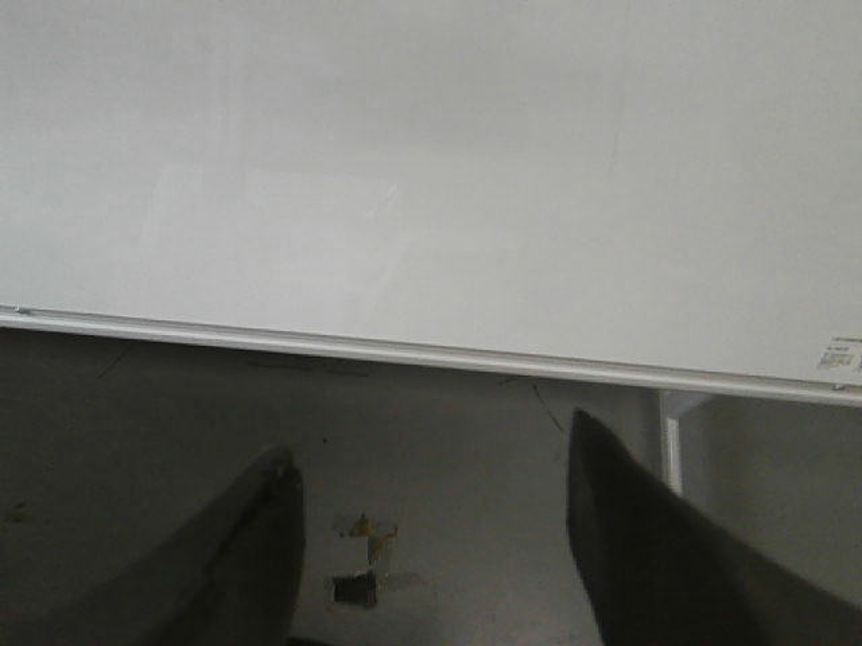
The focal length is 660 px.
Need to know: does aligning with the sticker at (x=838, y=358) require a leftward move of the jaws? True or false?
False

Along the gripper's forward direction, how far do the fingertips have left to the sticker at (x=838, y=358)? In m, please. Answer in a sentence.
The fingertips would draw even with the sticker at (x=838, y=358) after a forward move of 0.251 metres.

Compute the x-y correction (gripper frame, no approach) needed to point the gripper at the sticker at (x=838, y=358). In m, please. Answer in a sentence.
The sideways and vertical offset from the gripper's axis to the sticker at (x=838, y=358) is 0.238 metres to the right and 0.093 metres down.

